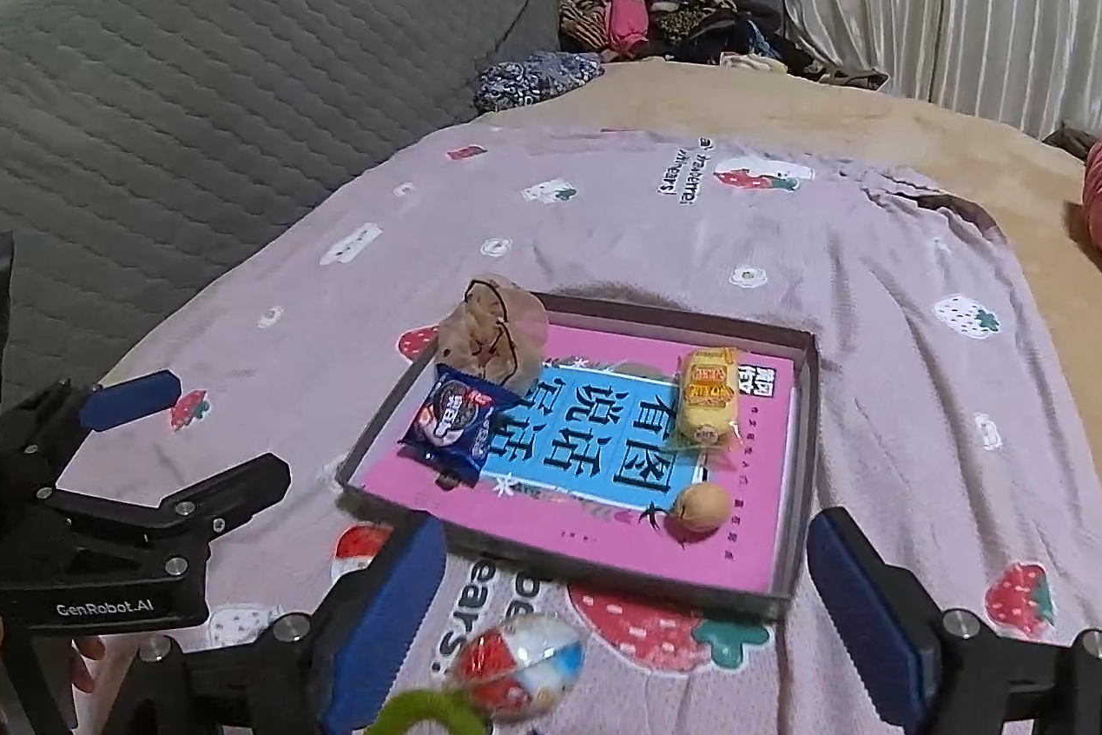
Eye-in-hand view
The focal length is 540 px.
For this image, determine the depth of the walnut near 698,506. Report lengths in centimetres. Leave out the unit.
30.3
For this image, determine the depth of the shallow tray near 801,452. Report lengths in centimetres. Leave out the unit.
35.1
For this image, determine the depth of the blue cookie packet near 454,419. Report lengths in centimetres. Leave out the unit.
36.2
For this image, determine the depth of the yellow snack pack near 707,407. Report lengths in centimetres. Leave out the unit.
36.0
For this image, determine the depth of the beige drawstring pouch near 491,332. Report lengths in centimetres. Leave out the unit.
41.4
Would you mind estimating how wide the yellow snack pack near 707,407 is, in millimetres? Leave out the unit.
41
